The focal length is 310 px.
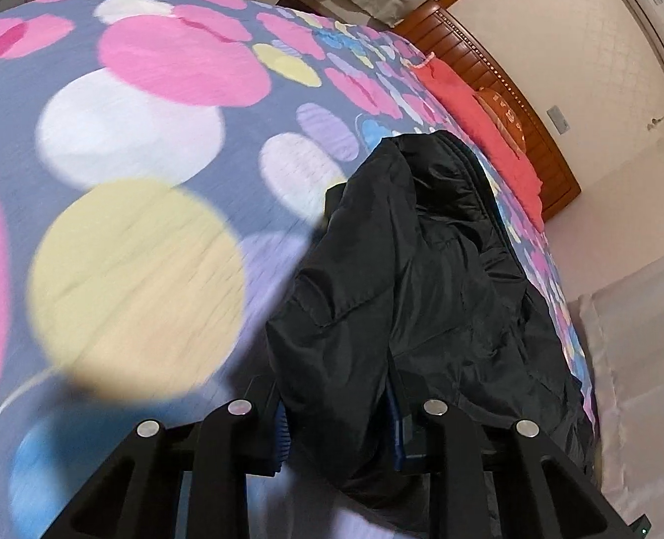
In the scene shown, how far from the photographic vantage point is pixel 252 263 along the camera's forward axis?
6.16 inches

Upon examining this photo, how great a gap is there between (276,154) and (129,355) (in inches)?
6.51

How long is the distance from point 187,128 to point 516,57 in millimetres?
1843

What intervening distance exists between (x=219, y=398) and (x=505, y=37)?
1.939m

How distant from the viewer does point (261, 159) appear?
195 millimetres

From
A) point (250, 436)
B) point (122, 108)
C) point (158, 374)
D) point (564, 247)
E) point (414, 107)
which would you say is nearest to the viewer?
point (250, 436)

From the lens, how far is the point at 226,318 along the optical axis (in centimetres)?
13.4

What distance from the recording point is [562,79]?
1.097 meters

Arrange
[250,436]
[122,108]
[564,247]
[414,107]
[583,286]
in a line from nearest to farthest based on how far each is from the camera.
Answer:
[250,436] < [122,108] < [414,107] < [583,286] < [564,247]

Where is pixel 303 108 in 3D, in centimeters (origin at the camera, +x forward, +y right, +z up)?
(27.0, -2.8, 15.9)

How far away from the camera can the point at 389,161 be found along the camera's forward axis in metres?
0.199

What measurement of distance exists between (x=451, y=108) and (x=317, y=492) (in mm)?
1311

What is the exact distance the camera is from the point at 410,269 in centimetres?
17.2

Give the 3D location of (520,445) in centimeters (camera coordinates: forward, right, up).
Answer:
(5.4, 4.5, -4.2)

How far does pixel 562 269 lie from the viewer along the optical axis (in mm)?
1202

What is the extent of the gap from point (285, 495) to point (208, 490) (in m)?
0.083

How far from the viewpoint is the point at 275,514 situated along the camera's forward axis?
0.325ft

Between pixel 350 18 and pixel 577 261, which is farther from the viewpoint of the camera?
pixel 350 18

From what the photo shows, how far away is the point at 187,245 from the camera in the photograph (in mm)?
135

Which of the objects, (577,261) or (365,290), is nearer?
(365,290)

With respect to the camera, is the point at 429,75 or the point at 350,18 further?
the point at 350,18

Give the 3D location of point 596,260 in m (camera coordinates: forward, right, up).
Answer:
(1.016, 1.225, 0.049)

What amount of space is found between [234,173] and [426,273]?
133 mm
